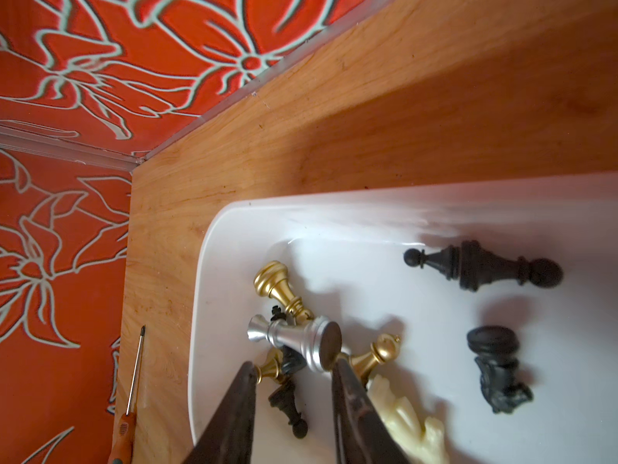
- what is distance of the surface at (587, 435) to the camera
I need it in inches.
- approx. 4.0 in
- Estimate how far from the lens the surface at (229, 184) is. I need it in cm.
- approx. 29.1 cm
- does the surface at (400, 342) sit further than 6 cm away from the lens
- yes
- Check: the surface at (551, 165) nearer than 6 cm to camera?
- no
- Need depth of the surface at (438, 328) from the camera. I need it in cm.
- approx. 13.5 cm
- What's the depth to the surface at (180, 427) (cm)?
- approx. 33.8 cm
